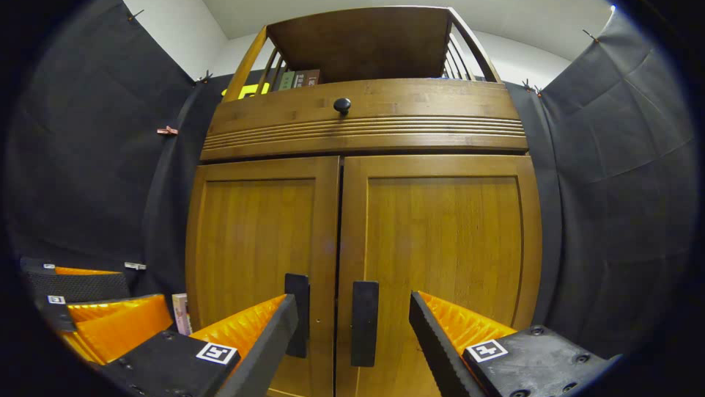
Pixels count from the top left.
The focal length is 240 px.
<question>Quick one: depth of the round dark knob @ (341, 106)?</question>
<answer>Somewhere near 32.3 cm.</answer>
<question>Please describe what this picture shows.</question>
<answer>A wide-angle view shows a wooden piece of furniture with two closed doors below a drawer and an open top shelf, flanked by dark fabric, with orange and black gripper parts in the foreground.</answer>
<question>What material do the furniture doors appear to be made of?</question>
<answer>Wood</answer>
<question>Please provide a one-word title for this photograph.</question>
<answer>Cabinet</answer>
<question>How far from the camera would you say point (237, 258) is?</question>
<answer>I'd estimate 32.0 cm.</answer>
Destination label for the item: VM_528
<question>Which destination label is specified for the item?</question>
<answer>The specified destination label is VM_528.</answer>
